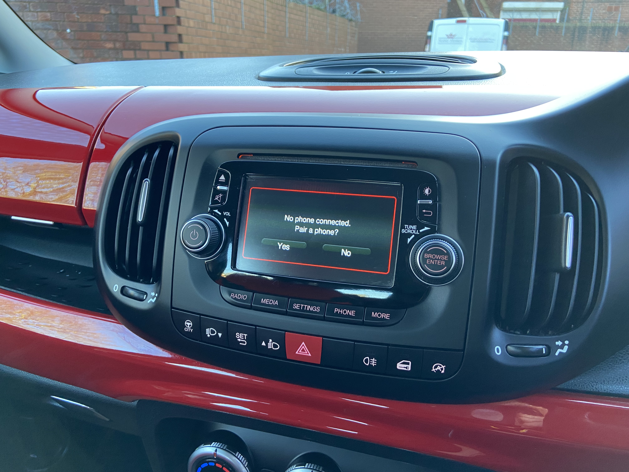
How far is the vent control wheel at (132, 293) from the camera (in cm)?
35.3
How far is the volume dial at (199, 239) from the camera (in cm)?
33.1
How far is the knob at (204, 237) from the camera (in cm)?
33.1
